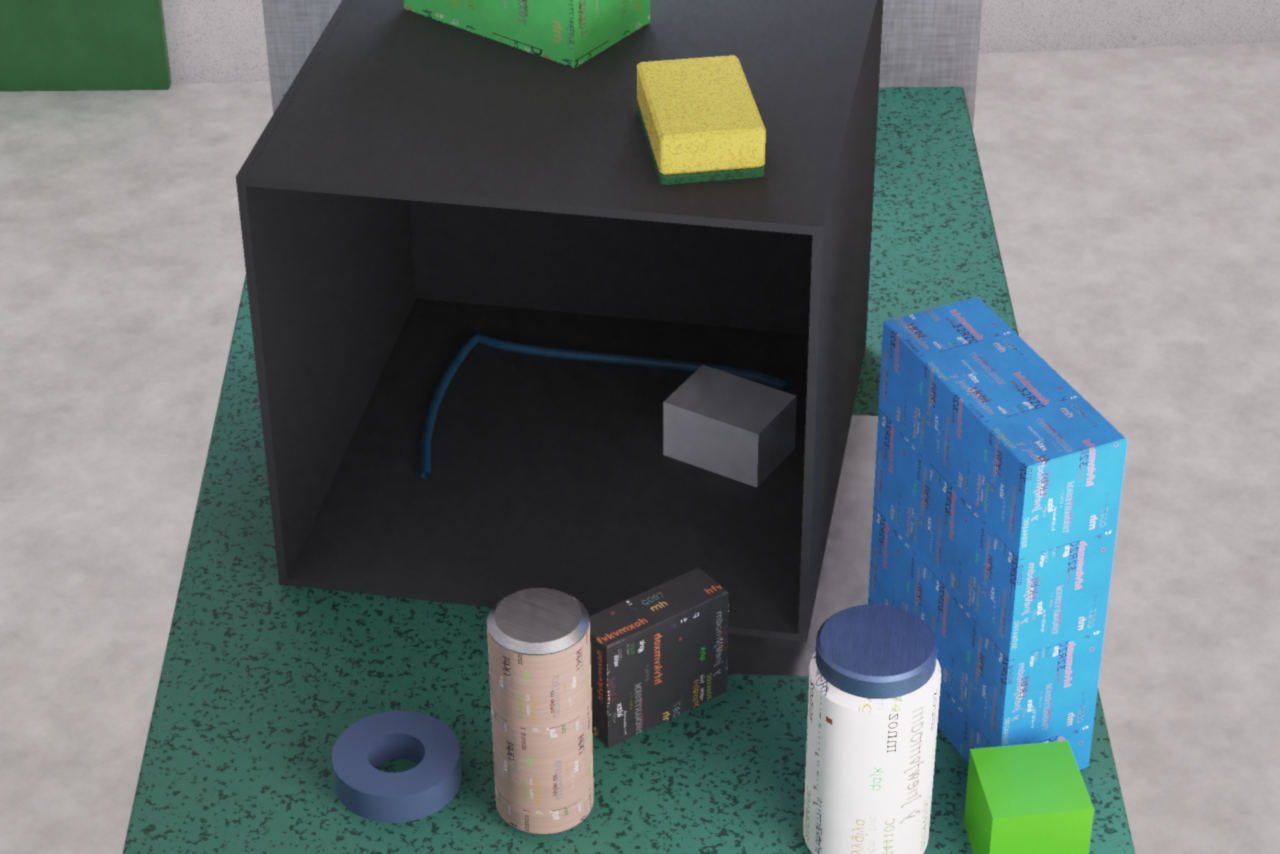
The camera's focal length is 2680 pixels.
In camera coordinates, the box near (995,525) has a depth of 4.5 feet.
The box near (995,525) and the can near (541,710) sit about 0.8 feet from each other.
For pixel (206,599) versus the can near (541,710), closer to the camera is the can near (541,710).
